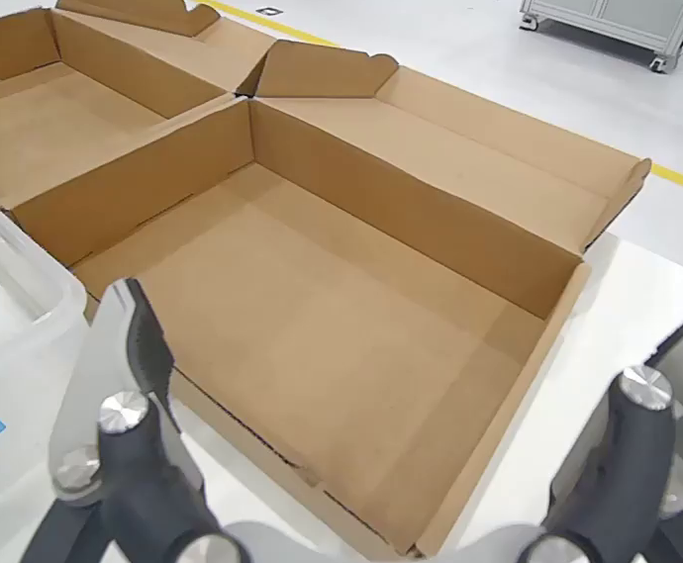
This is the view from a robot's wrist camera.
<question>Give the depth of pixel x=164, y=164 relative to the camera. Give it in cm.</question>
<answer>Approximately 39.9 centimeters.</answer>
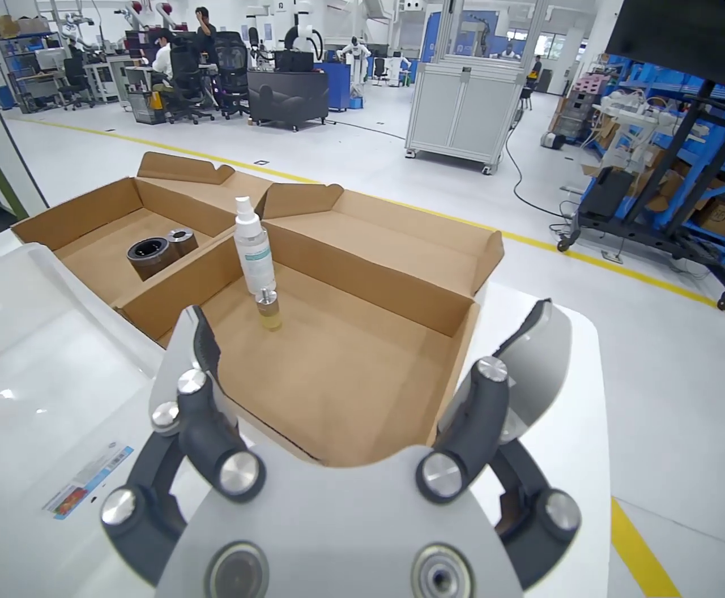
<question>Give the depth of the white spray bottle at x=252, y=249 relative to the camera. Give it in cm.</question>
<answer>Approximately 32.8 centimeters.</answer>
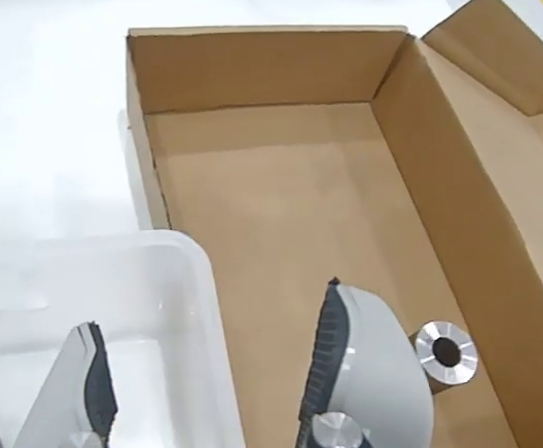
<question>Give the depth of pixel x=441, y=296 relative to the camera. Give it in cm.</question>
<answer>Approximately 36.0 centimeters.</answer>
